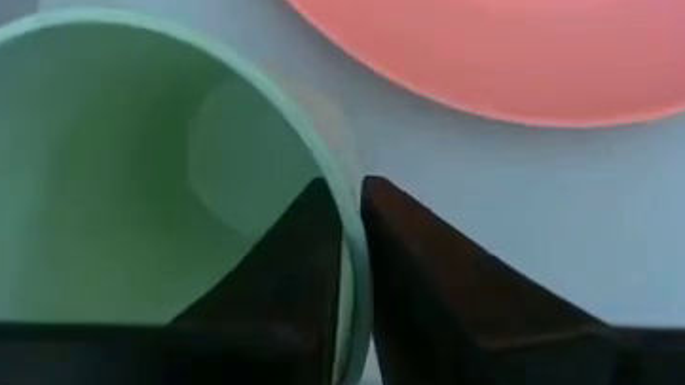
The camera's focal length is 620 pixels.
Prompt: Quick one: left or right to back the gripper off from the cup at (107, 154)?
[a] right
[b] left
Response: [a]

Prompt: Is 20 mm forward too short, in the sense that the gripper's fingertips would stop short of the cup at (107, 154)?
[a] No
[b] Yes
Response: [b]

